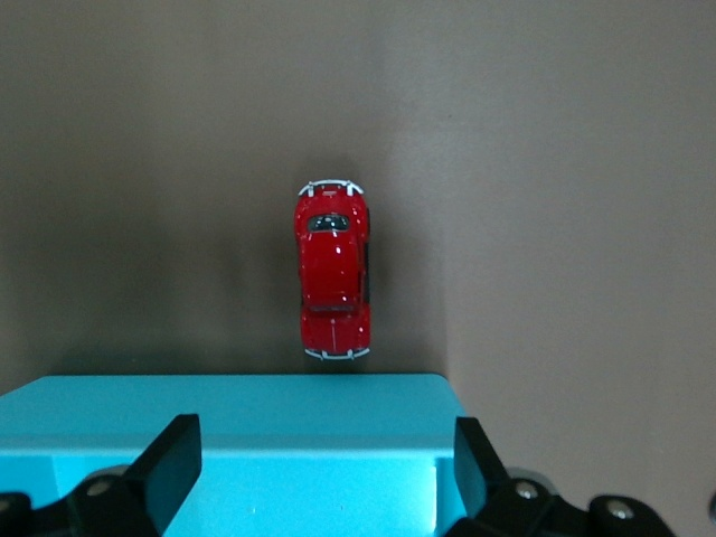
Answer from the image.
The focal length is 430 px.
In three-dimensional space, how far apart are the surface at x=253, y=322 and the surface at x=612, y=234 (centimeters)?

24.8 centimeters

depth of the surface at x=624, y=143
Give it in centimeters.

27.0 centimeters

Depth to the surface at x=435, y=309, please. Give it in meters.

0.296 meters

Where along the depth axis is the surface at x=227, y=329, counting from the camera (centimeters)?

30.3 centimeters

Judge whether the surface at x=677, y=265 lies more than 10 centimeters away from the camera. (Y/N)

Y

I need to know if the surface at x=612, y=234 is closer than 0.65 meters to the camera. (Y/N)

Y

